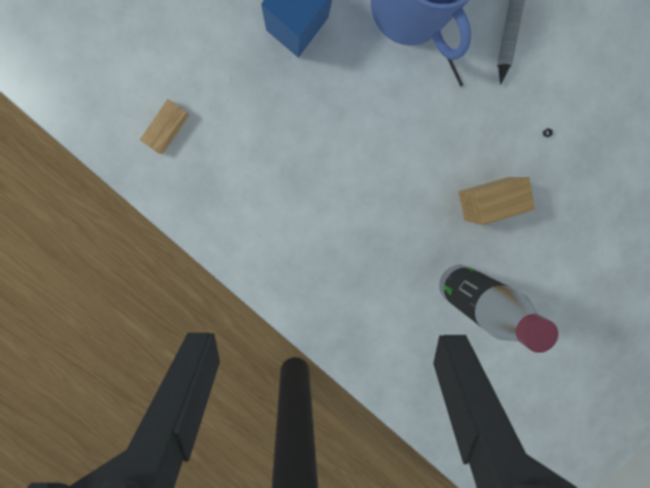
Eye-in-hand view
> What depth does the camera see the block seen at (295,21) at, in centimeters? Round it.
I'd say 36 cm.
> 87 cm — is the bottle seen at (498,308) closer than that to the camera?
Yes
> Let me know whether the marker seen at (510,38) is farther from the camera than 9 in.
Yes
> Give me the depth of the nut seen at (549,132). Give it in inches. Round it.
It's roughly 18 in from the lens.
